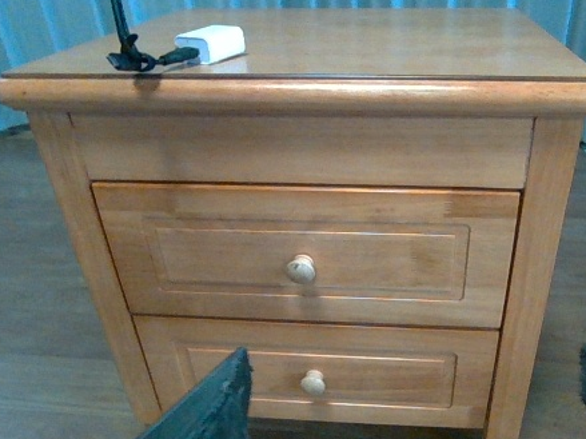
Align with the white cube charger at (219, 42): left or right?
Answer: left
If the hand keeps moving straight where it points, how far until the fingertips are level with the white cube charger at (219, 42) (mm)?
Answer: 389 mm
